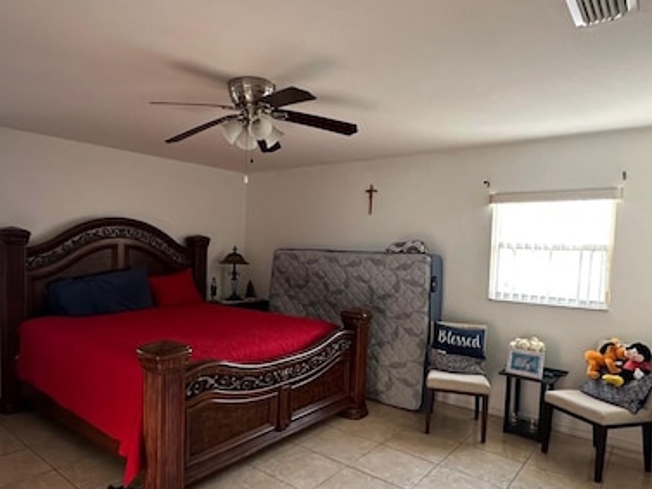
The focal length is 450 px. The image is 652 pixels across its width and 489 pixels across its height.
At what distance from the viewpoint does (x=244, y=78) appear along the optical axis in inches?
93.5

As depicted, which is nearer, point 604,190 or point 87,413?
point 87,413

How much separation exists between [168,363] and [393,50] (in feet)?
6.07

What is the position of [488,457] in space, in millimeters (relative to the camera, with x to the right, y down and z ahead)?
(1111, 1481, 3085)

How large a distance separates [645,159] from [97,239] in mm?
4508

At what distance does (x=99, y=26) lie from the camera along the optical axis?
1879mm

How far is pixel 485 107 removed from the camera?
115 inches

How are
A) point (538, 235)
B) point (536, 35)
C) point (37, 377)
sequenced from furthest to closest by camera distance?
point (538, 235), point (37, 377), point (536, 35)

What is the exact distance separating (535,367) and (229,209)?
379 cm

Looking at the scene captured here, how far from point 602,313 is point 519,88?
75.5 inches

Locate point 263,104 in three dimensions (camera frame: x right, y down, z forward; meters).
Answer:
(-0.34, -0.73, 2.41)

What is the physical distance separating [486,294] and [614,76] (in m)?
2.01

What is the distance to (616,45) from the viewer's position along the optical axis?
6.76 feet

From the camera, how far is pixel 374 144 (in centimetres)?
398

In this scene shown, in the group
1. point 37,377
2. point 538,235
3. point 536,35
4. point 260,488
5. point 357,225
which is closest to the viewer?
point 536,35

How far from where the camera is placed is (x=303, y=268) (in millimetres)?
4786

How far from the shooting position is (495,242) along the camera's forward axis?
12.9 feet

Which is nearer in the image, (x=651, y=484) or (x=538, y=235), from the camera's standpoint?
(x=651, y=484)

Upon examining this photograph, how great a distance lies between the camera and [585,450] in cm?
326

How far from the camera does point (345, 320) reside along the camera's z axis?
382 centimetres

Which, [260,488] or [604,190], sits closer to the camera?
[260,488]

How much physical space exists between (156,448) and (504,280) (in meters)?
3.03

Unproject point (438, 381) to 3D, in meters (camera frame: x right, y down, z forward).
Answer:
(0.86, 1.07, 3.47)
